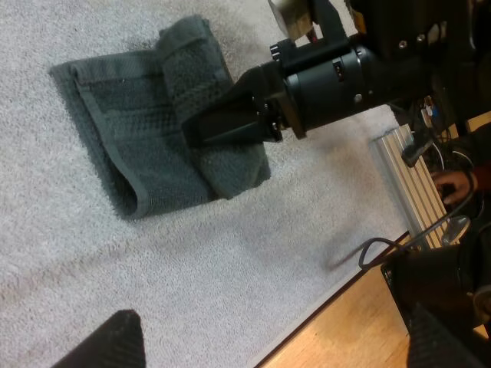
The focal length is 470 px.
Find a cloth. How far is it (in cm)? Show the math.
Pixel: (130, 100)
Opposite edges: (132, 52), (199, 204)
Apparent size = sqrt((199 - 132)**2 + (204 - 52)**2) = 166 px
True size ~ 13.8 cm
Distance from the camera = focal length * true size / apparent size = 470 * 13.8 / 166 = 39.1 cm
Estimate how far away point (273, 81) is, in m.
0.302
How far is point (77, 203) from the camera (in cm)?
33.2
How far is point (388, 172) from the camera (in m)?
0.575
